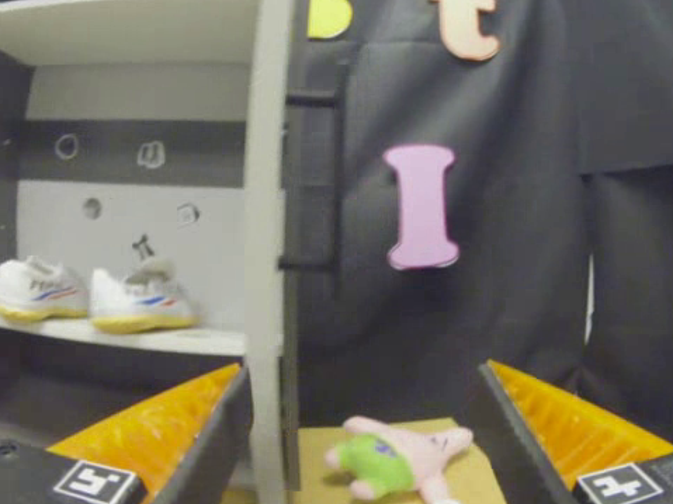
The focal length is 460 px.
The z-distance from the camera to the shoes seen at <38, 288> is 43.5 centimeters.
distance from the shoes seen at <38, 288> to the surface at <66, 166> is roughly 35.0 centimeters
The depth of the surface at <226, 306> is 73.3 centimeters.
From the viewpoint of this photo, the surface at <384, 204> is 98.2 centimeters away.
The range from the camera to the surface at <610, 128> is 87.5 centimeters.
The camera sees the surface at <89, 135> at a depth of 67.8 centimeters.
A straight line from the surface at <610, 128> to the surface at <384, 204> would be 58.3 centimeters long.
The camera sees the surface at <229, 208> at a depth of 71.9 centimeters.
